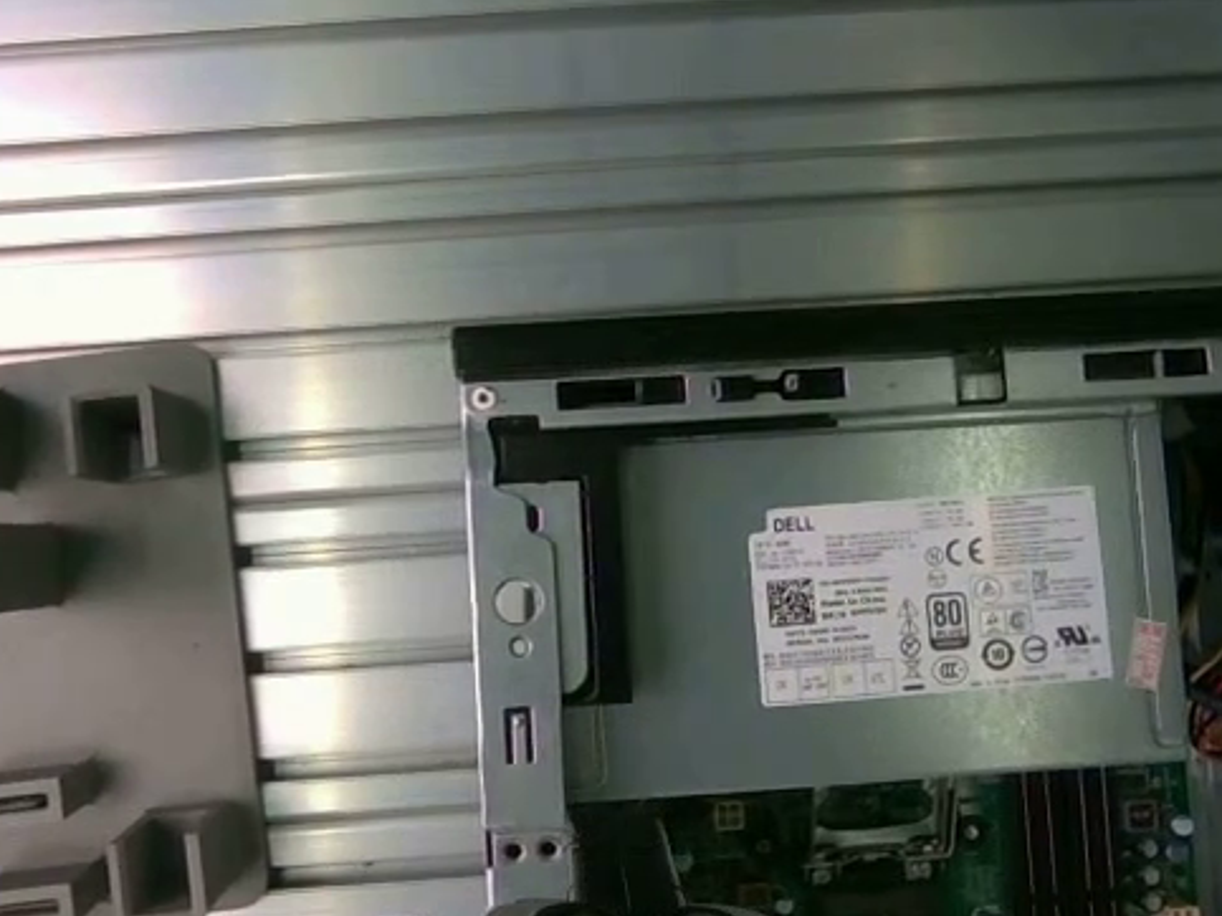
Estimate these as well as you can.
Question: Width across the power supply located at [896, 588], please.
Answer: 7.7 centimeters.

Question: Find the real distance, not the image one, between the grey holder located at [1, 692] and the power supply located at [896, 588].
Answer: 31.6 centimeters.

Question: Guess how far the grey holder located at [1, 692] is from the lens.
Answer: 36.5 centimeters.

